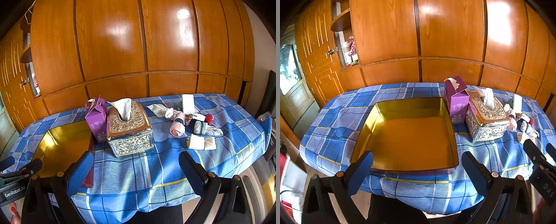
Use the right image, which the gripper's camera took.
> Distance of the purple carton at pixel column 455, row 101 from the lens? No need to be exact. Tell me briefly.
Looks like 296 millimeters.
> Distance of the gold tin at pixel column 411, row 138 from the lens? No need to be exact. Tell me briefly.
Looks like 345 millimeters.
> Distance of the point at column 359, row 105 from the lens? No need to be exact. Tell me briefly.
Looks like 511 millimeters.
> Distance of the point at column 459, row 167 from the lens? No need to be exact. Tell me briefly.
Looks like 251 millimeters.
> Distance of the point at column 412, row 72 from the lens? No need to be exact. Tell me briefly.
Looks like 601 millimeters.
